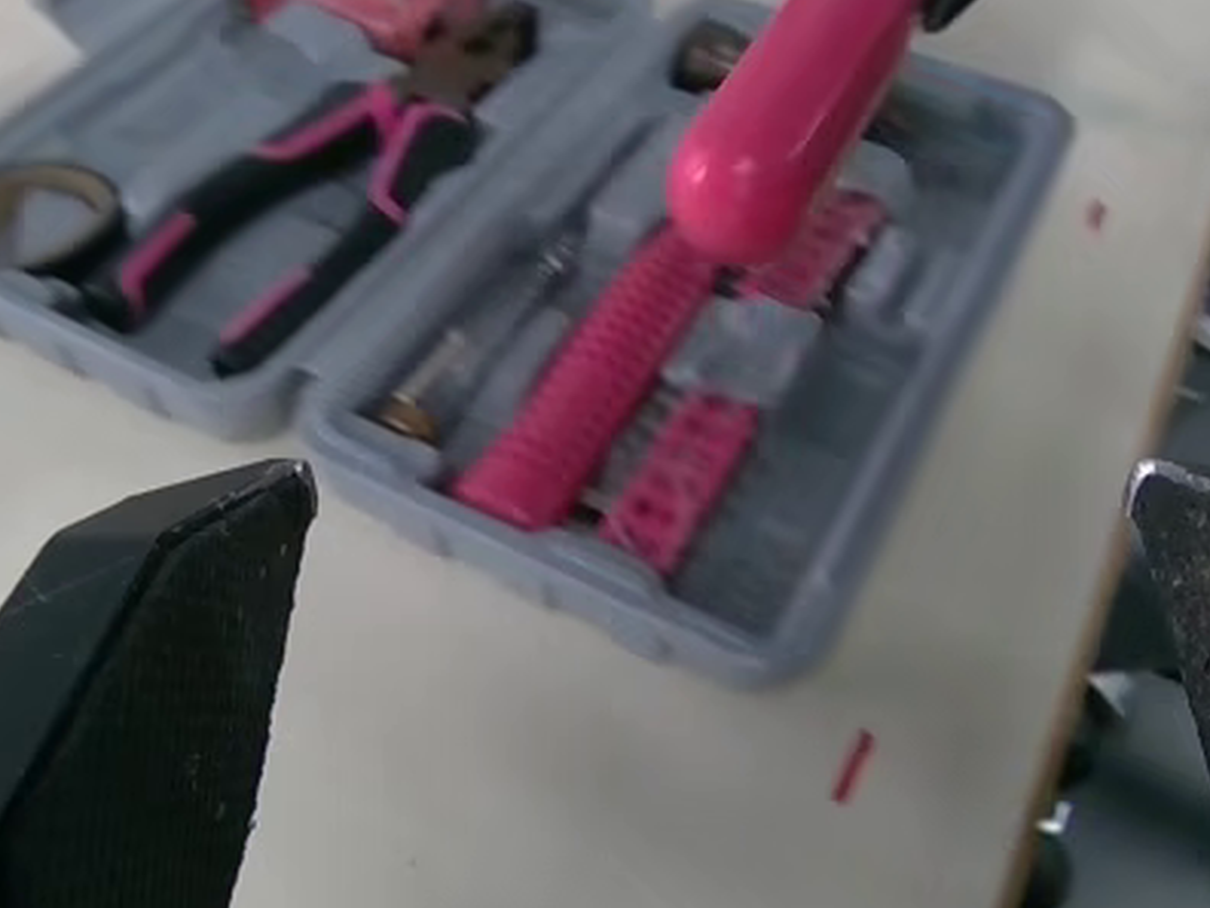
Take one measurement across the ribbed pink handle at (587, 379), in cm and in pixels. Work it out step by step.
Actual size ≈ 2.1 cm
Opposite edges: (556, 355), (631, 413)
Size in pixels = √((631 − 556)² + (413 − 355)²) = 95 px
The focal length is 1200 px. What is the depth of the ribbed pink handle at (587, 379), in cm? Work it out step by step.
Distance from the camera = focal length × actual size / size in pixels = 1200 × 2.1 / 95 = 26.5 cm
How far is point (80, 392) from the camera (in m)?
0.262
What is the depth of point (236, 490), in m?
0.088
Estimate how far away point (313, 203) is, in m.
0.301
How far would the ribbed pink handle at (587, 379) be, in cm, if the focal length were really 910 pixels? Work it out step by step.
Distance from the camera = focal length × actual size / size in pixels = 910 × 2.1 / 95 = 20.1 cm
